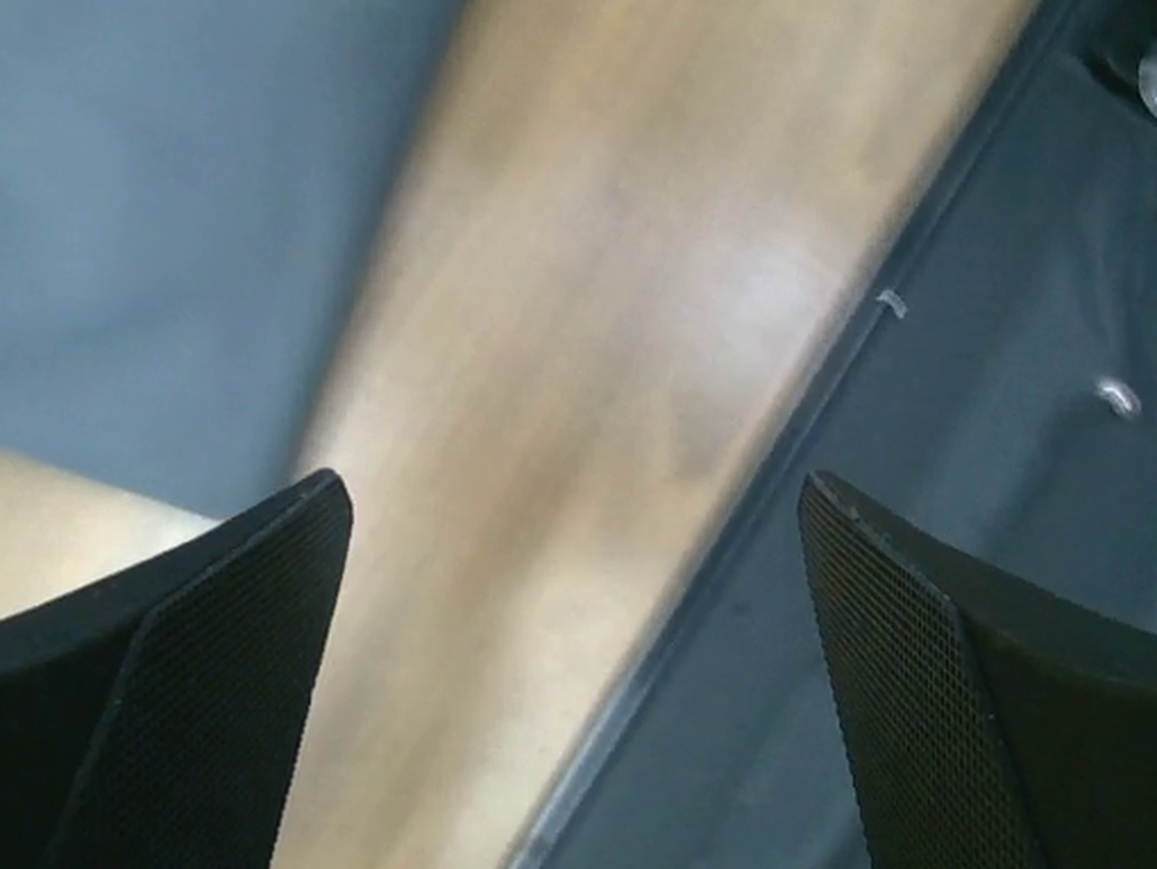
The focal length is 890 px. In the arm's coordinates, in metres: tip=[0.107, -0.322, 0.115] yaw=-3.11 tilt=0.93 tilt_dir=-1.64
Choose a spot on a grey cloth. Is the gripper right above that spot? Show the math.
Grey cloth: pixel (159, 39)
Going straight down, the gripper lands at: (535, 466)
Error right in the picture ≈ -0.102 m
Error up in the picture ≈ 0.115 m
Picture right, in the arm's axes = (cos(yaw), sin(yaw)) = (cos(-3.11), sin(-3.11)) = (-1.000, -0.032)
Picture up, in the arm's axes = (-sin(yaw), cos(yaw)) = (0.032, -1.000)
Move = error right × picture right + error up × picture up = -0.102 × (-1.000, -0.032) + 0.115 × (0.032, -1.000) = (0.106, -0.112) m
Target = tip + move = (0.107, -0.322) + (0.106, -0.112) = (0.213, -0.434) m
Length of the move = √(0.106² + (-0.112)²) = 0.154 m
Lined up (within 0.02 m)? 0.154 ≥ 0.02, so no
